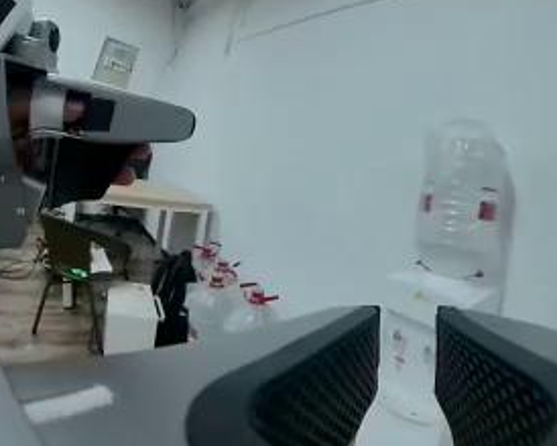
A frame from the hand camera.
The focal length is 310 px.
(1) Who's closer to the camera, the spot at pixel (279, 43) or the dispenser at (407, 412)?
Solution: The dispenser at (407, 412).
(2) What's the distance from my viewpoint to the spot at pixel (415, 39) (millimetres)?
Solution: ~1092 millimetres.
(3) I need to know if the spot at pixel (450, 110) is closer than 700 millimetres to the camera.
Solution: Nope.
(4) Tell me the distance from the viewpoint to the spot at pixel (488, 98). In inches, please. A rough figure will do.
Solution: ~33 inches.
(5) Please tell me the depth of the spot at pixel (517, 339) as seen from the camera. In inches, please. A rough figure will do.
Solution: ~3 inches.
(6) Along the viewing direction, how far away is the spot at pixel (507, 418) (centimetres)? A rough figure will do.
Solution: ~6 centimetres.
